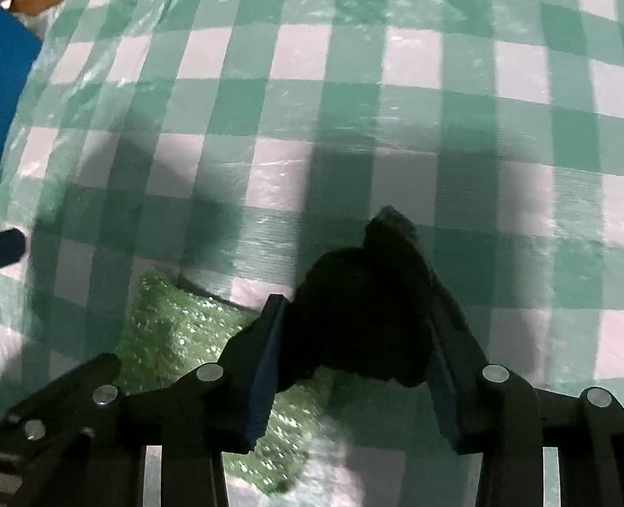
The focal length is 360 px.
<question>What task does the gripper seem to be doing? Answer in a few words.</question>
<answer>Picking up or placing a dark, soft-looking item</answer>
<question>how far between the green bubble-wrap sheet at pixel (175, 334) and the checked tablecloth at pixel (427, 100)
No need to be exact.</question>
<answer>Somewhere around 165 mm.</answer>
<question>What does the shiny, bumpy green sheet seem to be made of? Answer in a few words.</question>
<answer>Plastic bubble wrap</answer>
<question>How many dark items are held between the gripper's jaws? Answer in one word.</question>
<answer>One</answer>
